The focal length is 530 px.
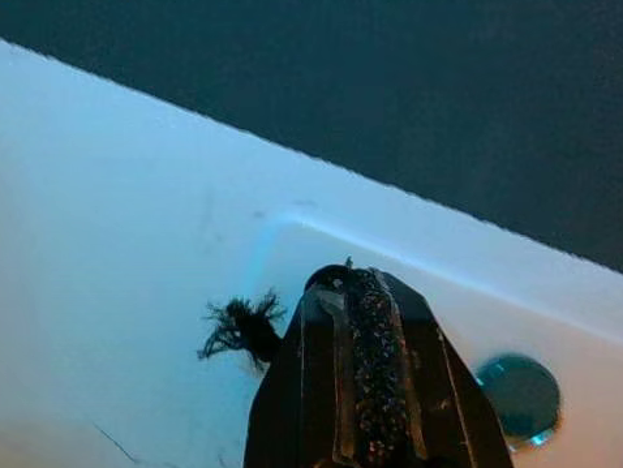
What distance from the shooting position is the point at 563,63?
0.147 meters

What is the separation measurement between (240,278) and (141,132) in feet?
0.163

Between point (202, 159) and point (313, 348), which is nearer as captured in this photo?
point (313, 348)

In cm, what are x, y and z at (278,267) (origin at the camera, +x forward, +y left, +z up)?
(13.5, 0.8, -0.9)

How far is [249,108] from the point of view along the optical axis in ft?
0.477

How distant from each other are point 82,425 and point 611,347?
0.438 feet

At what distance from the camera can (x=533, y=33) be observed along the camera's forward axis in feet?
0.485

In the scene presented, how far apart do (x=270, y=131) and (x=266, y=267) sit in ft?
0.124

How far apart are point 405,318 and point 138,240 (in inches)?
3.24

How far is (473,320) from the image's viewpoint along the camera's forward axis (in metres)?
0.133

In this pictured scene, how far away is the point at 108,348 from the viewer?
13.4cm

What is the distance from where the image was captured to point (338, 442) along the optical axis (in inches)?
2.59

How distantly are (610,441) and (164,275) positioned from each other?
117 mm

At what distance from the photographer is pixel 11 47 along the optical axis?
0.149 meters

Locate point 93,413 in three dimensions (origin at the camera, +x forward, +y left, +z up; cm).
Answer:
(13.3, 5.5, -4.5)

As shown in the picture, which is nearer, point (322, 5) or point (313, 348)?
point (313, 348)

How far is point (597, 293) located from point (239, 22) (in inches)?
4.76

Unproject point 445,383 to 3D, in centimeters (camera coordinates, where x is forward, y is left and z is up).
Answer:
(7.5, -1.9, -2.1)

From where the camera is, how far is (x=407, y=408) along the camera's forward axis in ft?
0.226

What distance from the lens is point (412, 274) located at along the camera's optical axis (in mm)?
135

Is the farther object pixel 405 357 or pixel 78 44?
pixel 78 44
